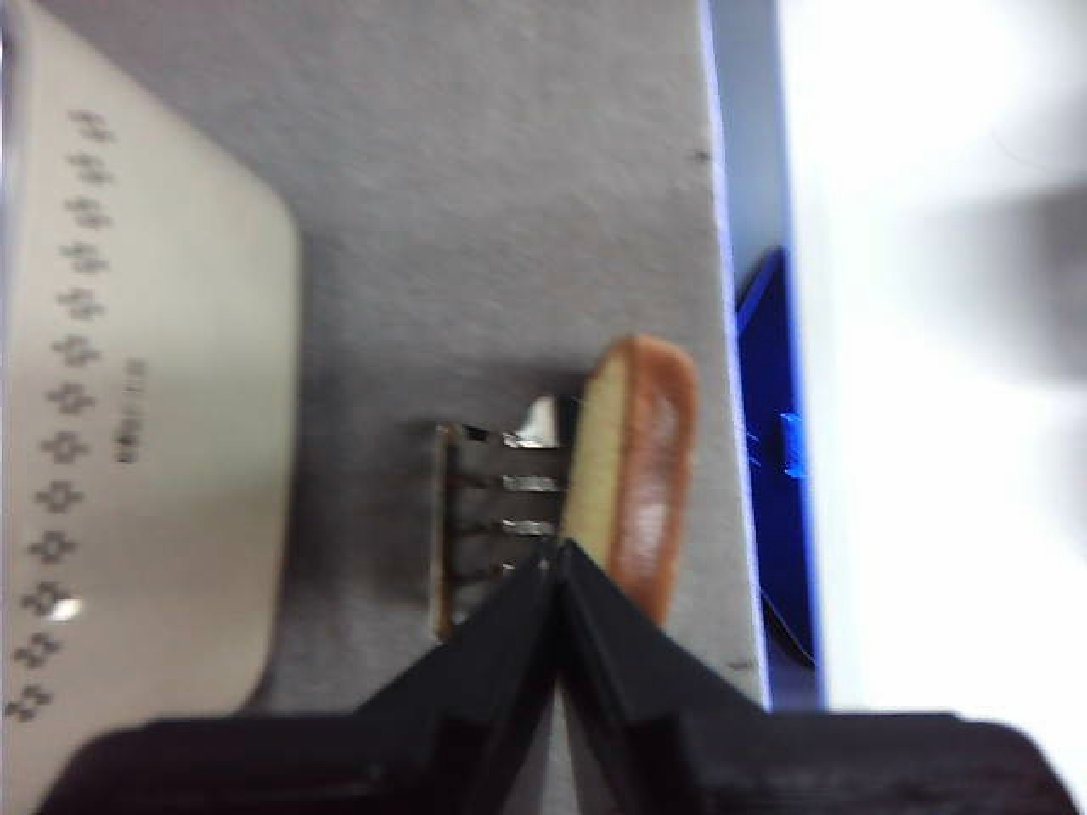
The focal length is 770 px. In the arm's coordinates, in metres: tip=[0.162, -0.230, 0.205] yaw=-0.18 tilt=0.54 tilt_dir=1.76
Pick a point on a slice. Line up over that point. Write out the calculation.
Slice: at (624, 508)
Spot straight below the gripper: (611, 550)
Offset right in the image: about 0.004 m
Offset up in the image: about 0.010 m
Image right, in the arm's axes = (cos(yaw), sin(yaw)) = (cos(-0.18), sin(-0.18)) = (0.984, -0.179)
Image up, in the arm's axes = (-sin(yaw), cos(yaw)) = (0.179, 0.984)
Move = offset right * image right + offset up * image up = 0.004 * (0.984, -0.179) + 0.010 * (0.179, 0.984) = (0.006, 0.009) m
Goal = tip + move = (0.162, -0.230) + (0.006, 0.009) = (0.168, -0.221) m
Distance to move = sqrt(0.006^2 + 0.009^2) = 0.011 m
Lined up before moving (within 0.02 m)? 0.011 < 0.02, so yes
